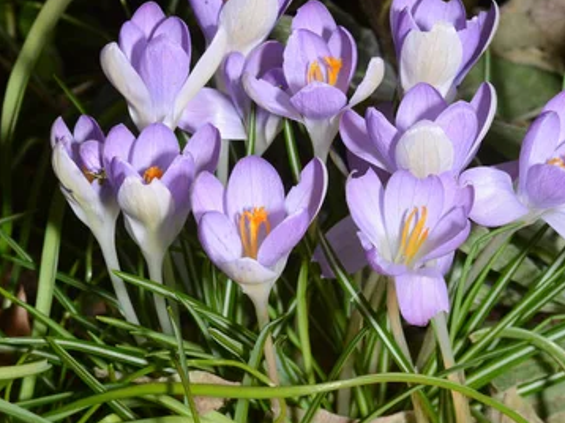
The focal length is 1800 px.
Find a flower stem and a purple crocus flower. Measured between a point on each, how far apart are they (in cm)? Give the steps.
Flower stem: pixel (276, 403), depth ≈ 41.4 cm
Purple crocus flower: pixel (93, 187), depth ≈ 38.9 cm
Offset across the image ≈ 6.1 cm
Depth offset = 41.4 - 38.9 = 2.5 cm
Total distance = √(offset across the image² + depth offset²) = √(6.1² + 2.5²) = 6.6 cm
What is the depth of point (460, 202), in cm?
36.9
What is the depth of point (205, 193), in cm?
37.5
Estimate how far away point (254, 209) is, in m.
0.380
